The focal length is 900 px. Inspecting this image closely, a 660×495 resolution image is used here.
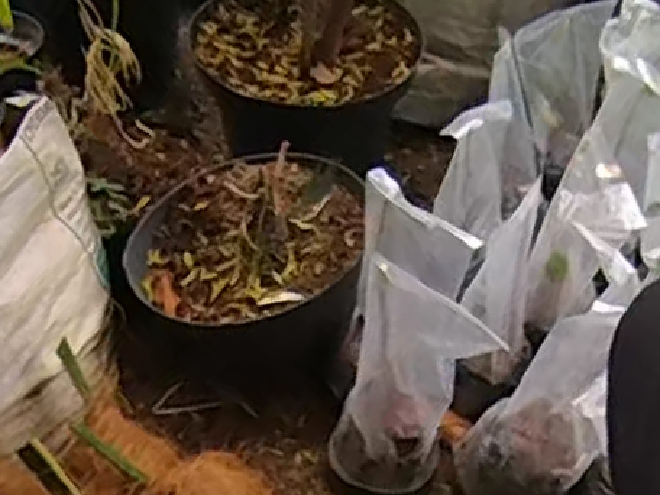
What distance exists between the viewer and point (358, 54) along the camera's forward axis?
1092 mm

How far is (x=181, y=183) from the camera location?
0.947 metres

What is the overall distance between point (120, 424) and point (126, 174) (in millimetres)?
295

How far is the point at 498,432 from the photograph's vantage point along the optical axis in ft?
2.475

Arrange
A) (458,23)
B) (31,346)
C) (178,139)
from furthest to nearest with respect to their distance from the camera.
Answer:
(458,23)
(178,139)
(31,346)

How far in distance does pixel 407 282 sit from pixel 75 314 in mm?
332

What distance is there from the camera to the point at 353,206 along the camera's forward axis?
0.891m

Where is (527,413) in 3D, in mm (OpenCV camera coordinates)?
(165, 138, 746)

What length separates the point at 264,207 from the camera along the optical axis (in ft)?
2.795

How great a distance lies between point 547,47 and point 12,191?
1.869 ft

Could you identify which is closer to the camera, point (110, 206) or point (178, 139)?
point (110, 206)

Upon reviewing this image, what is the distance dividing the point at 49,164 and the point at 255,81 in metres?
0.305

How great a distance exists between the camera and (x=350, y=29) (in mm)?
1101

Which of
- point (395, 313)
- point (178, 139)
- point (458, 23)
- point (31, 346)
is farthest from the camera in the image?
point (458, 23)

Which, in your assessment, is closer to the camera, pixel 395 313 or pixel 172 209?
pixel 395 313

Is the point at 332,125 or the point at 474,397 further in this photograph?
the point at 332,125

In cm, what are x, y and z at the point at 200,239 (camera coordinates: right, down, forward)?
(-13.1, -0.8, 91.3)

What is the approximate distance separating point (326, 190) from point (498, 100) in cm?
19.1

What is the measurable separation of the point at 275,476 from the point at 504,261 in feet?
0.939

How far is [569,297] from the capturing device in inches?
33.04

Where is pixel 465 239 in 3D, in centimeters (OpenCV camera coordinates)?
(10.9, -0.6, 72.5)

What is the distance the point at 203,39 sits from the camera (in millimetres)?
1103

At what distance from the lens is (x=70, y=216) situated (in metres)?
0.844
